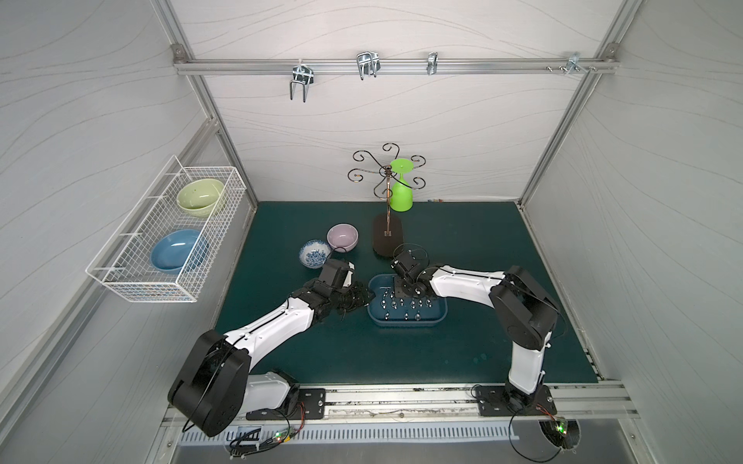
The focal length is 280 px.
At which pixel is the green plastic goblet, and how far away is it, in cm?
(401, 193), 94.7 cm
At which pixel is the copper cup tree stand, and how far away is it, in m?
(389, 227), 1.078 m
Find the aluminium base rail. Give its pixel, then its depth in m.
(548, 403), 0.751 m
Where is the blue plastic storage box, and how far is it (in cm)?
(386, 308), 91.2 cm
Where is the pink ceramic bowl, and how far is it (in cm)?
(341, 237), 107.0 cm
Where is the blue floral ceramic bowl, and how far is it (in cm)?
(315, 253), 105.1 cm
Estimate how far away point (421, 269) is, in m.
0.76
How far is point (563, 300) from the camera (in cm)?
99.4
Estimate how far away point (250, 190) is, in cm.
118.4
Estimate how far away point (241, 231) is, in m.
1.18
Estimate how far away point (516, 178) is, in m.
1.18
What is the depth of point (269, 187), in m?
1.20
